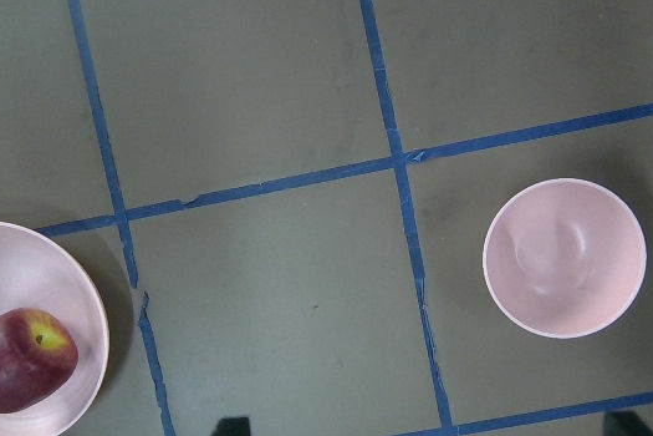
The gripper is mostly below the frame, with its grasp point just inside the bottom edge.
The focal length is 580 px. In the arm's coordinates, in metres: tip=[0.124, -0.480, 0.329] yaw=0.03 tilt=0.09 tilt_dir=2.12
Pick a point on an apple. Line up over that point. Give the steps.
Apple: pixel (27, 349)
Where the gripper would land: (416, 280)
Gap right in the picture ≈ -0.292 m
Gap up in the picture ≈ -0.039 m
Picture right, in the arm's axes = (cos(yaw), sin(yaw)) = (cos(0.03), sin(0.03)) = (1.000, 0.030)
Picture up, in the arm's axes = (-sin(yaw), cos(yaw)) = (-0.030, 1.000)
Move = gap right * picture right + gap up * picture up = -0.292 * (1.000, 0.030) + (-0.039) * (-0.030, 1.000) = (-0.291, -0.048) m
Goal = tip + move = (0.124, -0.480) + (-0.291, -0.048) = (-0.167, -0.528) m
Length of the move = sqrt((-0.291)^2 + (-0.048)^2) = 0.295 m
Already lined up (within 0.02 m)? 0.295 >= 0.02, so no
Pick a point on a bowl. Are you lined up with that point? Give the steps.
Bowl: pixel (565, 248)
Where the gripper would land: (416, 280)
Gap right in the picture ≈ 0.120 m
Gap up in the picture ≈ 0.024 m
Picture right, in the arm's axes = (cos(yaw), sin(yaw)) = (cos(0.03), sin(0.03)) = (1.000, 0.030)
Picture up, in the arm's axes = (-sin(yaw), cos(yaw)) = (-0.030, 1.000)
Move = gap right * picture right + gap up * picture up = 0.120 * (1.000, 0.030) + 0.024 * (-0.030, 1.000) = (0.119, 0.028) m
Goal = tip + move = (0.124, -0.480) + (0.119, 0.028) = (0.243, -0.452) m
Length of the move = sqrt(0.119^2 + 0.028^2) = 0.122 m
Lined up (within 0.02 m)? 0.122 >= 0.02, so no
